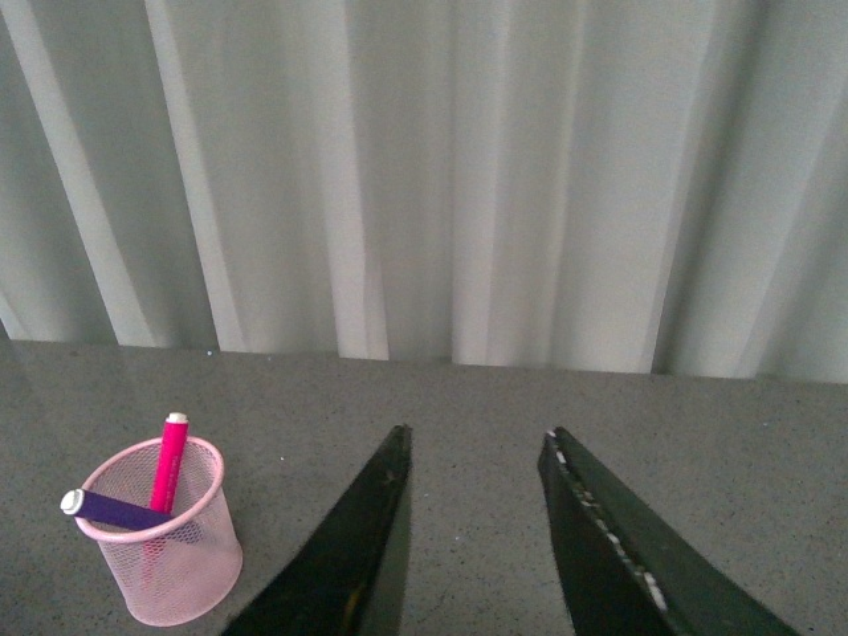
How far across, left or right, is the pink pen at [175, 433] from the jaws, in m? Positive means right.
-0.173
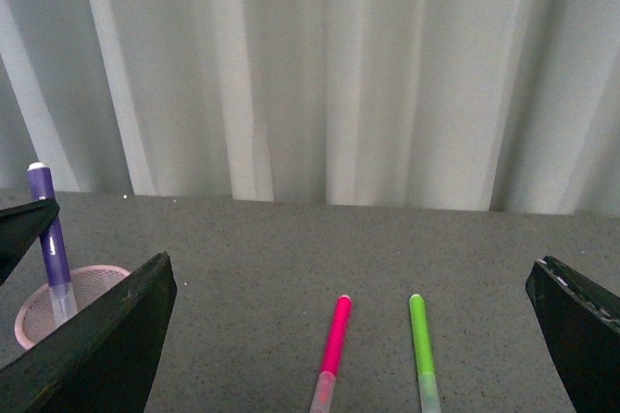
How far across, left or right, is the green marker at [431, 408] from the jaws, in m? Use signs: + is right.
0.093
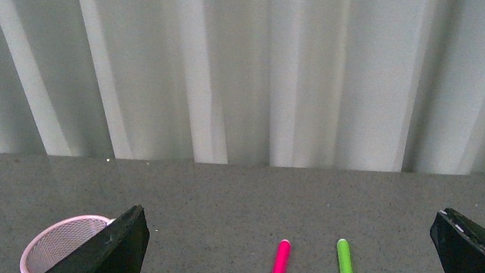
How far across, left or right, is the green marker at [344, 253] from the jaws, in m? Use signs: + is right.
0.105
